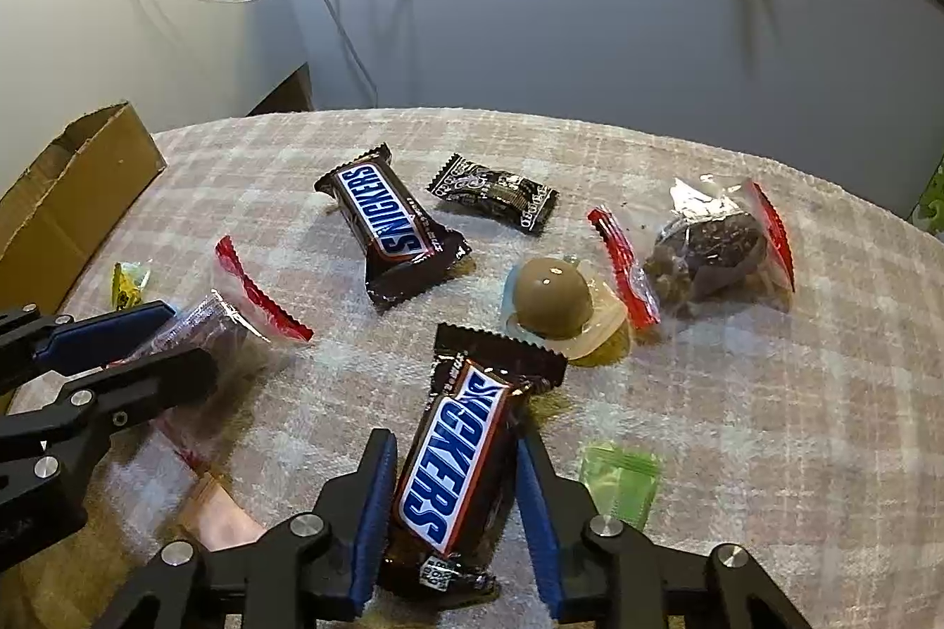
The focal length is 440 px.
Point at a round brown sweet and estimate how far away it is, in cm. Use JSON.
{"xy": [550, 291], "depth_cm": 14.0}
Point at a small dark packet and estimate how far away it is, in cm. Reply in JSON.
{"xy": [452, 500], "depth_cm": 10.5}
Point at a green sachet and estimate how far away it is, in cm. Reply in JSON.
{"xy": [621, 478], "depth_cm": 11.4}
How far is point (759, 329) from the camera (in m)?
0.13
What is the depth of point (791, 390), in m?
0.12
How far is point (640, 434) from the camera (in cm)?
12.4
